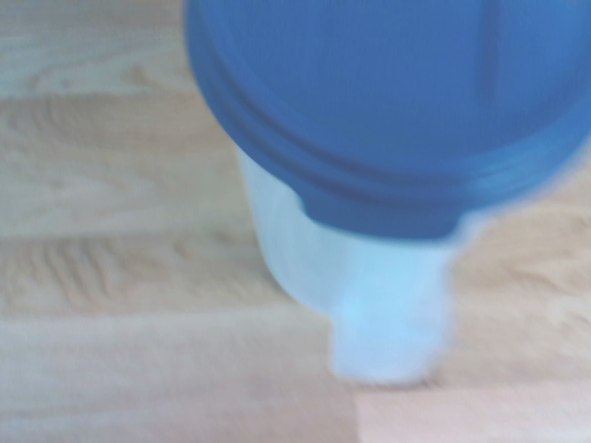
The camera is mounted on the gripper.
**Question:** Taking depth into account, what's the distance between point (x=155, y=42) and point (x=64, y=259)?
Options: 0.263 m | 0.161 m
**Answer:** 0.161 m

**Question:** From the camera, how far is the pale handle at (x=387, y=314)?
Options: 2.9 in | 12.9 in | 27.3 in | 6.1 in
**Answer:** 12.9 in

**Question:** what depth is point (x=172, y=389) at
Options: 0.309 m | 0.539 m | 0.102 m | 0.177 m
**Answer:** 0.309 m

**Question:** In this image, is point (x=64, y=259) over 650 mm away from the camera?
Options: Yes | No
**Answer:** No

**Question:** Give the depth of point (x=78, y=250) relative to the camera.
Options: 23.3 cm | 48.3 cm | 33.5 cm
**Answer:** 33.5 cm

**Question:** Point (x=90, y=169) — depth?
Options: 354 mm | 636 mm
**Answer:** 354 mm

